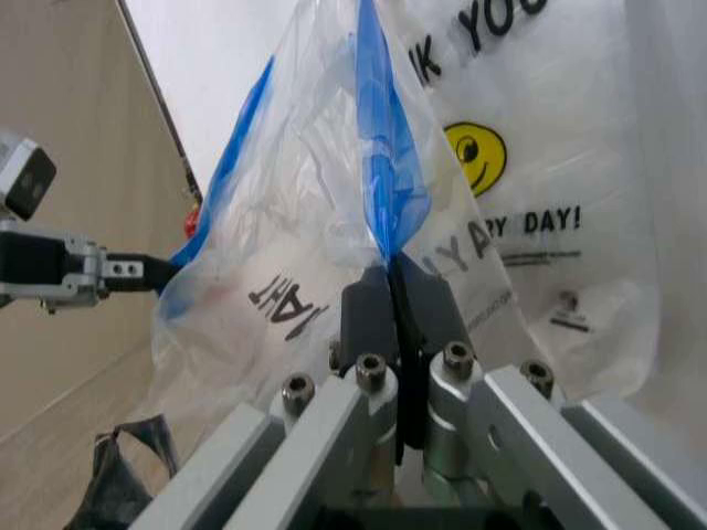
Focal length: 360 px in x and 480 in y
Prompt: what depth is the spot at pixel (148, 156) at
Response: 213.8 cm

Prompt: how far between the spot at pixel (80, 44) and the spot at pixel (625, 42)
Response: 245.6 cm

Prompt: Length of the straight line joining the spot at pixel (594, 278) and the spot at pixel (133, 309)?
Response: 234.5 cm

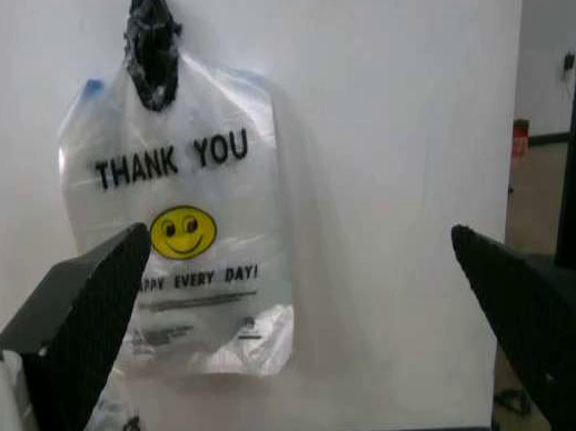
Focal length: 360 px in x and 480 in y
Prompt: what depth is the wall located at (298, 244) at
Response: 57.7 cm

Prompt: how far between the wall located at (298, 244) and the spot at pixel (534, 191)
Response: 183.8 cm

Prompt: Length of the straight line joining the spot at pixel (10, 288) and the spot at pixel (218, 130)?
Response: 45.2 cm

